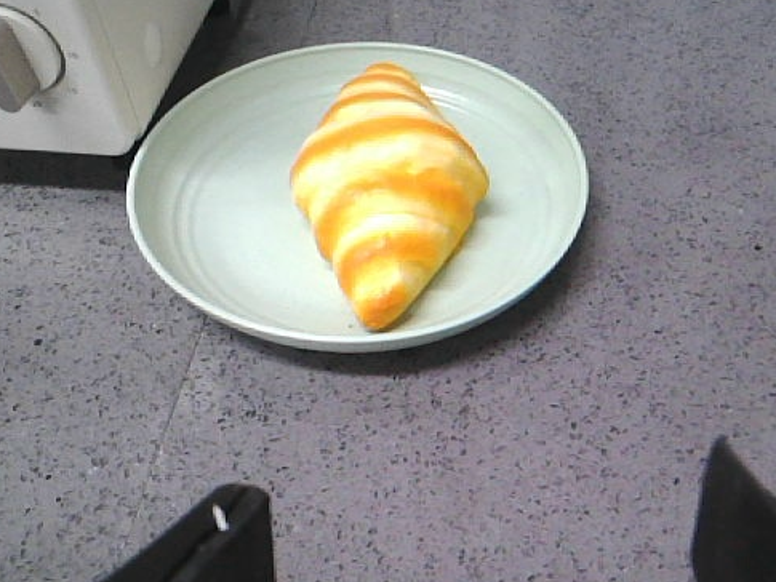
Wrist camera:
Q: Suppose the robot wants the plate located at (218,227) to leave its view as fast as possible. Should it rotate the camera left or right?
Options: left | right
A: right
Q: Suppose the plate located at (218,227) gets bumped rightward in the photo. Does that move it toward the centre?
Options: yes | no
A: yes
